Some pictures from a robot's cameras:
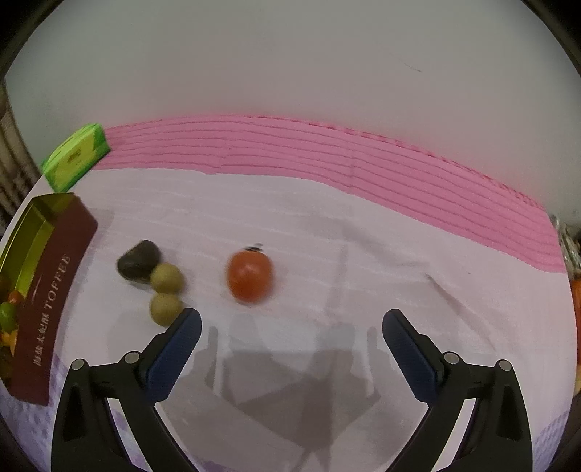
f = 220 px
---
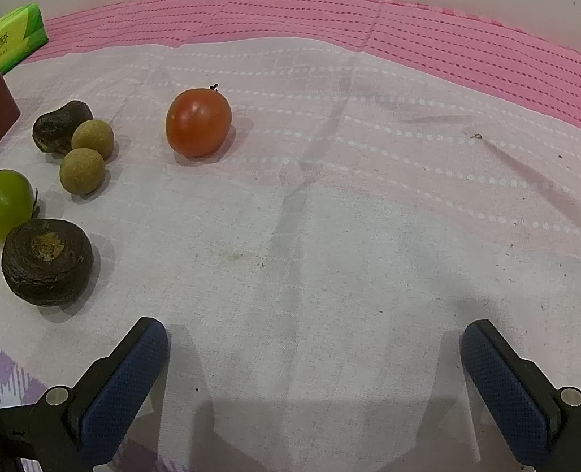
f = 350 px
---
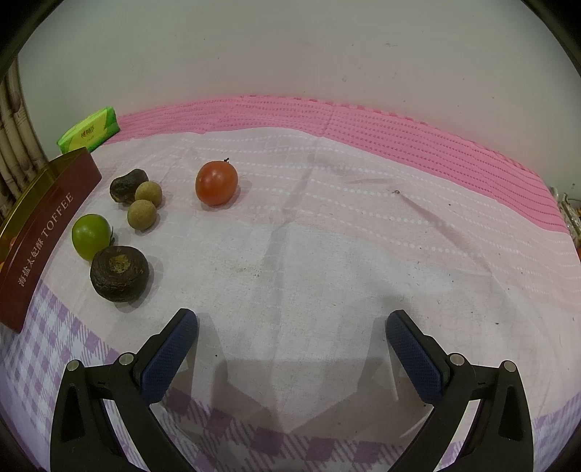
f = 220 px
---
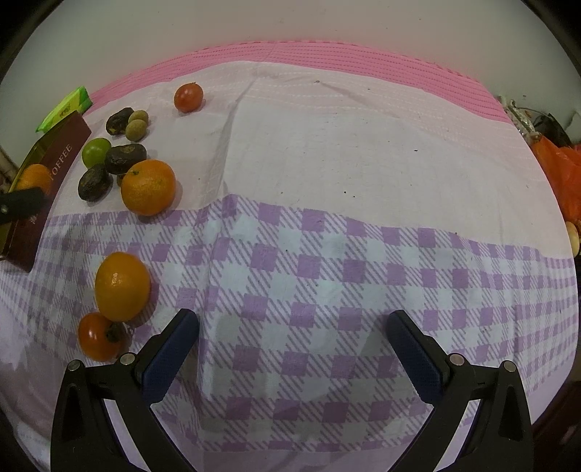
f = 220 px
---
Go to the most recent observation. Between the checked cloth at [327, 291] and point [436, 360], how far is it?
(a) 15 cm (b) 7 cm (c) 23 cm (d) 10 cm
(b)
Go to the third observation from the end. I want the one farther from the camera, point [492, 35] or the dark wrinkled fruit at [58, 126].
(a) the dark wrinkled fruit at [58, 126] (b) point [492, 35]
(b)
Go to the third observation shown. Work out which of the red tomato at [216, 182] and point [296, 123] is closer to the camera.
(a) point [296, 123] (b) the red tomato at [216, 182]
(b)
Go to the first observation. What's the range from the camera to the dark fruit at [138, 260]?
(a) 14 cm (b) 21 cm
(a)
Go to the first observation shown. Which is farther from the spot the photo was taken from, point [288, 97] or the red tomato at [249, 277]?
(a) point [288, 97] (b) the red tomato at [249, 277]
(a)
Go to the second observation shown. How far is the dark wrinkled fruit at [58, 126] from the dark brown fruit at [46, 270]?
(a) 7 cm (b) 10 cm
(b)
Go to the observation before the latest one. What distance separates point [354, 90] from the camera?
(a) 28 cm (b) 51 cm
(a)
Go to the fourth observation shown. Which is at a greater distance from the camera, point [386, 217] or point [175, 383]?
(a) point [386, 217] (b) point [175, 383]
(a)
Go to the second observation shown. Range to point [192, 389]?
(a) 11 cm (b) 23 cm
(a)
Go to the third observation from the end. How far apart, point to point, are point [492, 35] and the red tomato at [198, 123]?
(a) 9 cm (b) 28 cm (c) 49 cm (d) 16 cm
(b)
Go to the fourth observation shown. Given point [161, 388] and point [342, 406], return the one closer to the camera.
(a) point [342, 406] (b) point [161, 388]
(b)
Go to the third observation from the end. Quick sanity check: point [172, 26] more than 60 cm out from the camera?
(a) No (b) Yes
(a)
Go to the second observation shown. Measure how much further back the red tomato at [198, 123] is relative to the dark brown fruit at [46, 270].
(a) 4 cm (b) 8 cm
(a)
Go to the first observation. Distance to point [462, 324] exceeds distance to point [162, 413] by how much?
4 cm
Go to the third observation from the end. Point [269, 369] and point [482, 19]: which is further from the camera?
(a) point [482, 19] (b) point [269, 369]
(a)
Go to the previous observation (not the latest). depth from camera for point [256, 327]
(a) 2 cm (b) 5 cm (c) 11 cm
(c)
